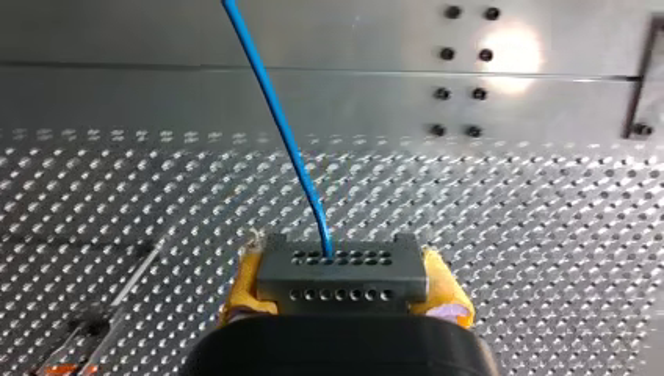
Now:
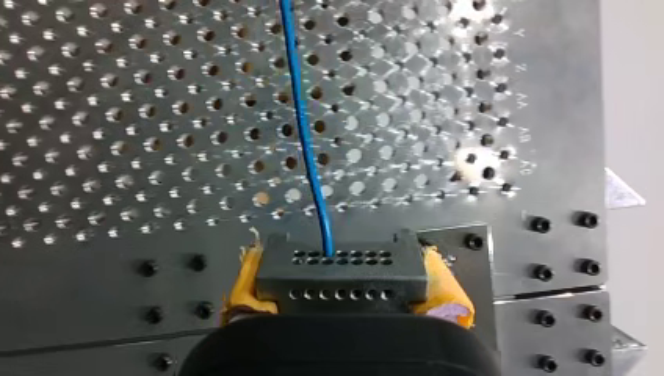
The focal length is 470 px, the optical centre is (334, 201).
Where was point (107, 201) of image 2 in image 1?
out of view
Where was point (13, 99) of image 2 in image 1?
out of view
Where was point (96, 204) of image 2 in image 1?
out of view
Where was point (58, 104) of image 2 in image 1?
out of view
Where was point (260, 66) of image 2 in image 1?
out of view
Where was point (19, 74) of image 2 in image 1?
out of view
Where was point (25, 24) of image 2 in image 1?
out of view
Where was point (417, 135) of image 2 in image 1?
out of view
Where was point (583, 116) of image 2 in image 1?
out of view
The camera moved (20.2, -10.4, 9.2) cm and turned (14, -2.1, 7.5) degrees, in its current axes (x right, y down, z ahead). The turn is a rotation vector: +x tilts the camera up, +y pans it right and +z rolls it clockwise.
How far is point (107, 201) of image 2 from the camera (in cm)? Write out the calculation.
Same point in image 1: out of view, so can't triangulate
Depth by eye: about 29.0 cm
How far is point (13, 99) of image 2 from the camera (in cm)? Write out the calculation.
Same point in image 1: out of view, so can't triangulate
Depth by eye: about 28.1 cm
